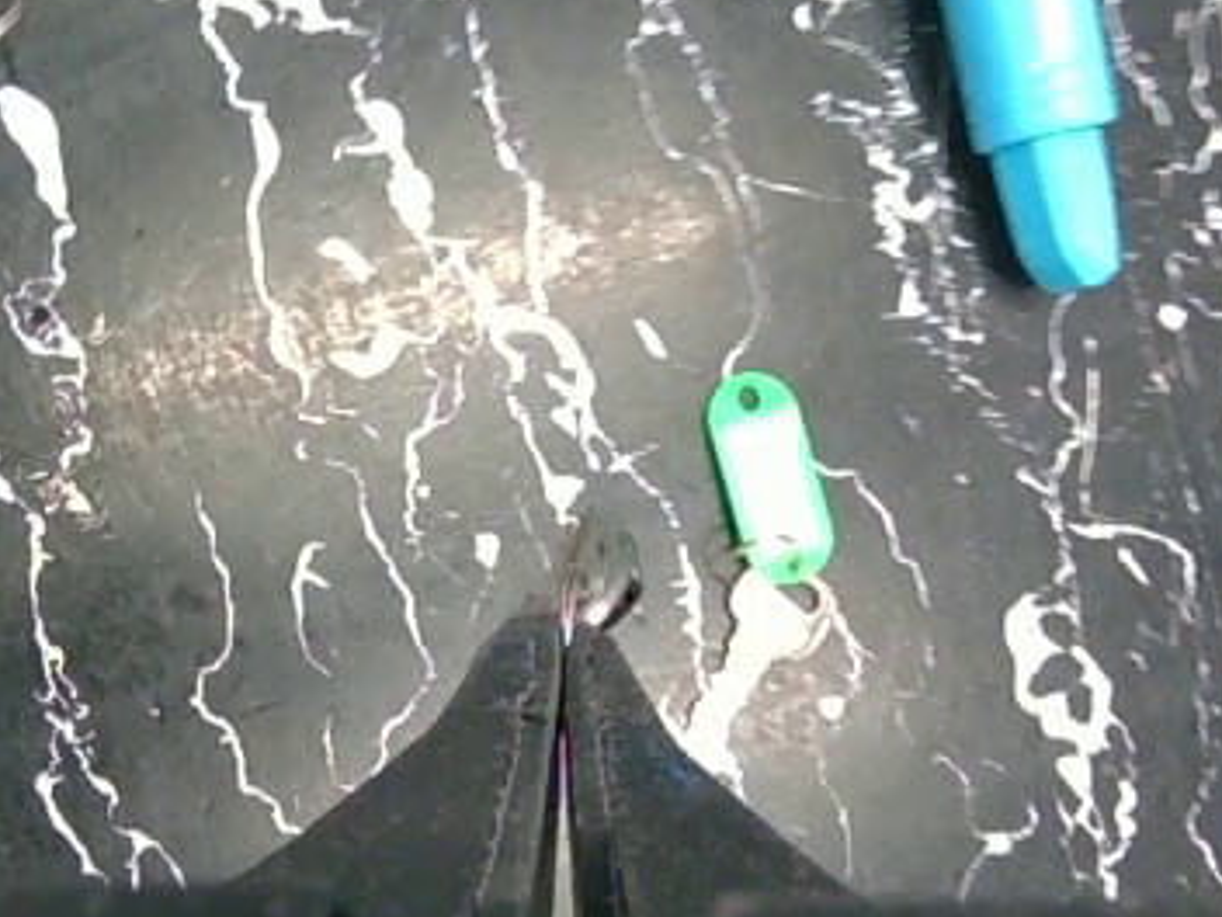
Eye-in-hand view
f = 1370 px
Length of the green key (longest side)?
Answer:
Maybe 49 millimeters.
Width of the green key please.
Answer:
The green key: about 21 millimeters.
